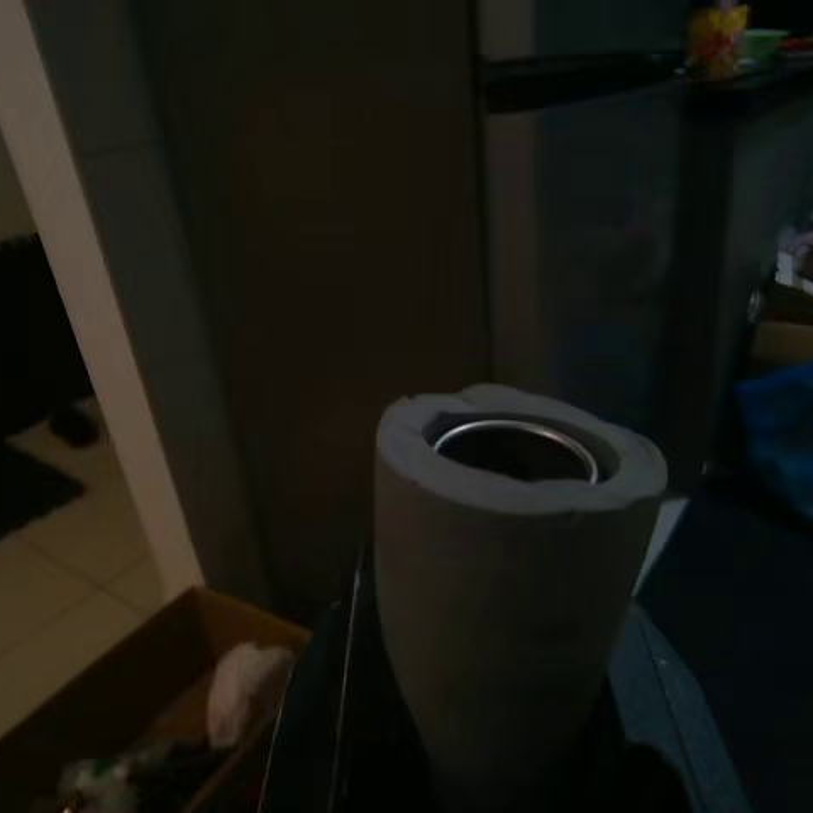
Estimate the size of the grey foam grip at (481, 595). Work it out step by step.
Real span: about 4.0 cm
Endpoints: (433, 766), (539, 396)
Span in pixels = sqrt((539 - 433)^2 + (766 - 396)^2) = 385 px
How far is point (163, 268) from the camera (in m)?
0.85
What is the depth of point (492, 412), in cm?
7.7
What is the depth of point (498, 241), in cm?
60.5
